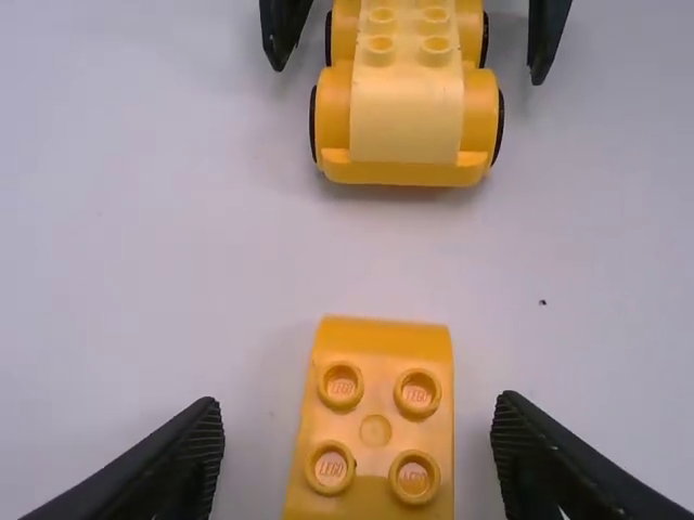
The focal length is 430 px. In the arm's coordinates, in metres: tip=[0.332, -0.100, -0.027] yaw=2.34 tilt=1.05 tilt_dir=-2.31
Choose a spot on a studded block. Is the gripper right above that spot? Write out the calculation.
Studded block: pixel (376, 434)
Where the gripper would land: (358, 417)
Error right in the image ≈ 0.004 m
Error up in the image ≈ -0.006 m
Image right, in the arm's axes = (cos(yaw), sin(yaw)) = (cos(2.34), sin(2.34)) = (-0.696, 0.718)
Image up, in the arm's axes = (-sin(yaw), cos(yaw)) = (-0.718, -0.696)
Move = error right × image right + error up × image up = 0.004 × (-0.696, 0.718) + (-0.006) × (-0.718, -0.696) = (0.002, 0.007) m
New position = tip + move = (0.332, -0.100) + (0.002, 0.007) = (0.334, -0.093) m
Length of the move = √(0.002² + 0.007²) = 0.007 m
Lined up (within 0.02 m)? 0.007 < 0.02, so yes
